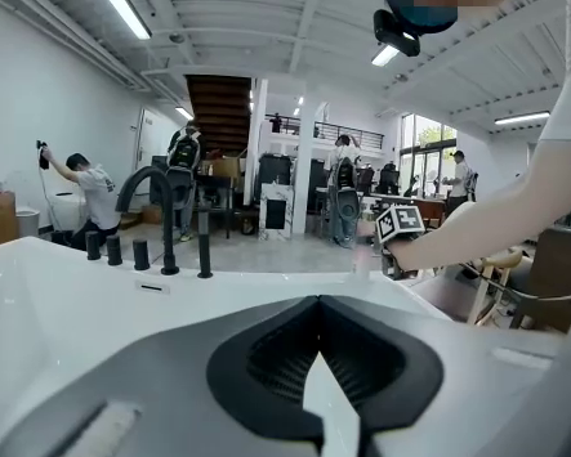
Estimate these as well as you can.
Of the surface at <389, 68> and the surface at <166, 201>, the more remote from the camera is the surface at <389, 68>.
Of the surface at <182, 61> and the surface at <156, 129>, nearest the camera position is the surface at <182, 61>.
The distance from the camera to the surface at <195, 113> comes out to 3.7m.
